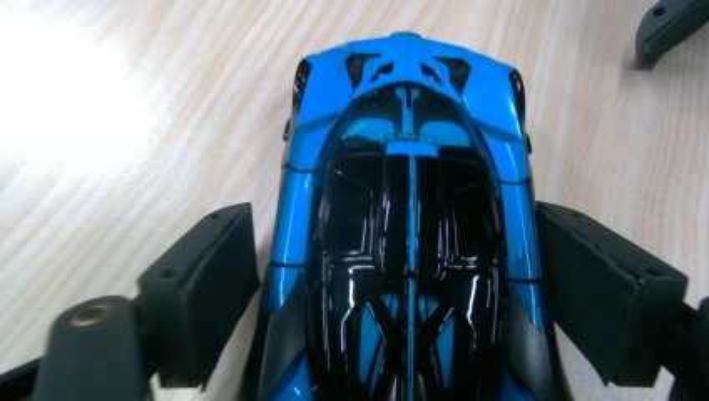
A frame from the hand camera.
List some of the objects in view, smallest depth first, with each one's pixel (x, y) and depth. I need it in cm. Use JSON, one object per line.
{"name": "black plastic part", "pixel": [94, 350], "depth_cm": 5.7}
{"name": "black plastic part", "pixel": [194, 296], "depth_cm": 6.9}
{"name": "black plastic part", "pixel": [611, 296], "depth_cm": 7.0}
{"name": "black plastic part", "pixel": [532, 355], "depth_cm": 7.4}
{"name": "black plastic part", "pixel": [280, 336], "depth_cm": 7.6}
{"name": "black plastic part", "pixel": [515, 79], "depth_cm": 10.5}
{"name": "black plastic part", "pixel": [459, 71], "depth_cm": 10.6}
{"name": "black plastic part", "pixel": [355, 64], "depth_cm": 10.7}
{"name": "black plastic part", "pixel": [303, 71], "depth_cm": 10.8}
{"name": "black plastic part", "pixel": [668, 24], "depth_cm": 12.0}

